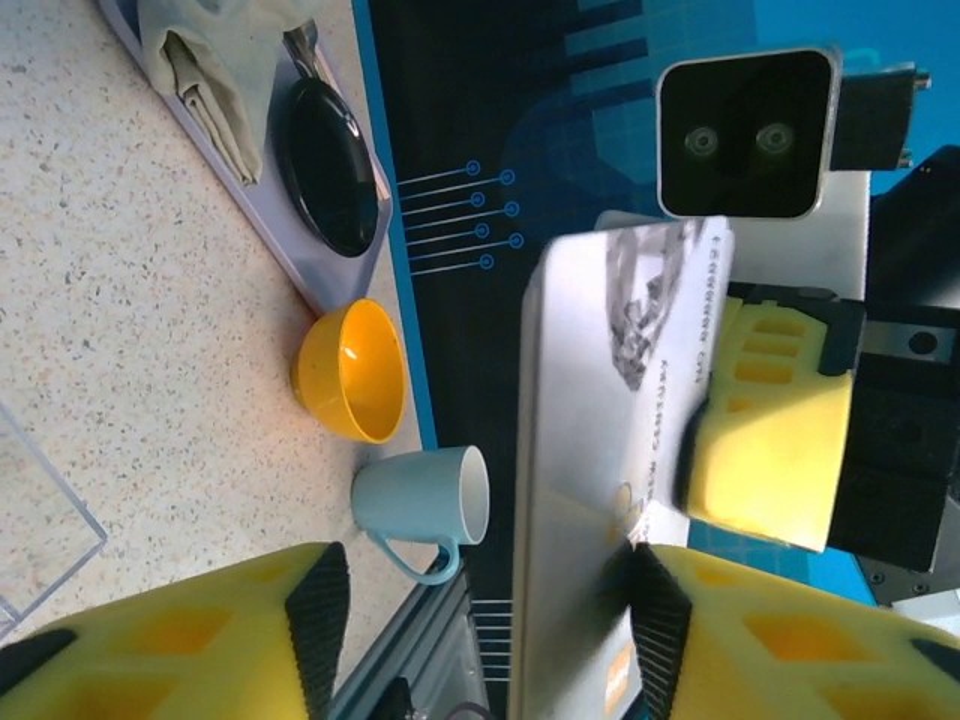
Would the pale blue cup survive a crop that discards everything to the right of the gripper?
yes
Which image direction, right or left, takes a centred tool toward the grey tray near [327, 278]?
left
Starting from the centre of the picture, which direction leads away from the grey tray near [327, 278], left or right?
right
